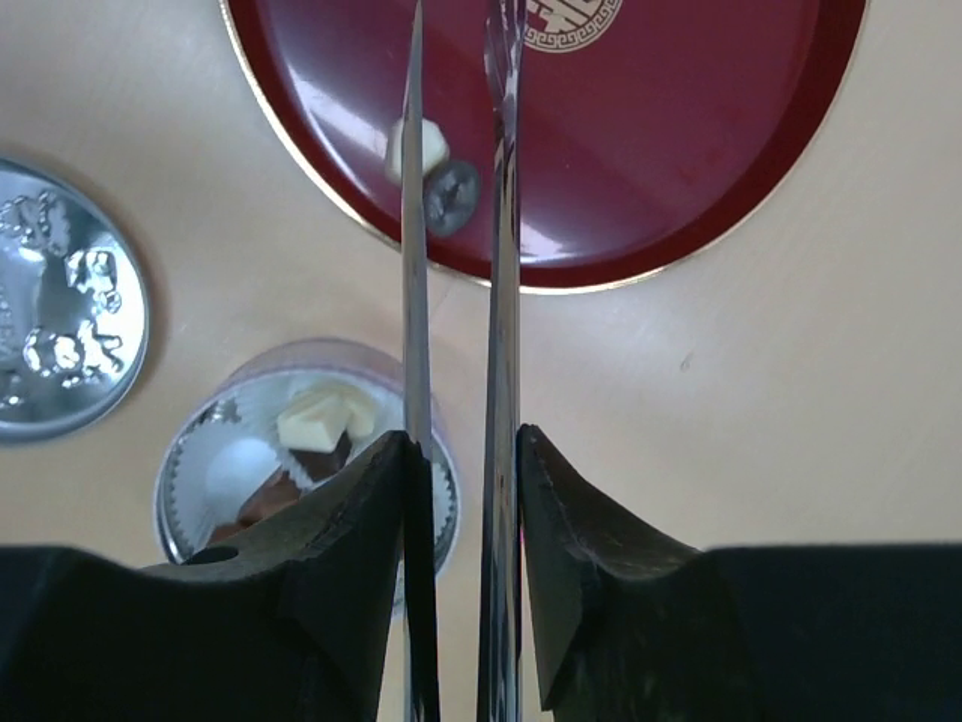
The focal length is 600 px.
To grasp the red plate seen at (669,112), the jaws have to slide right.
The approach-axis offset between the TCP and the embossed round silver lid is 13 centimeters.
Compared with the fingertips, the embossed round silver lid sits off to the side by 19 centimeters to the left.
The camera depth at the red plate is 30 centimeters.
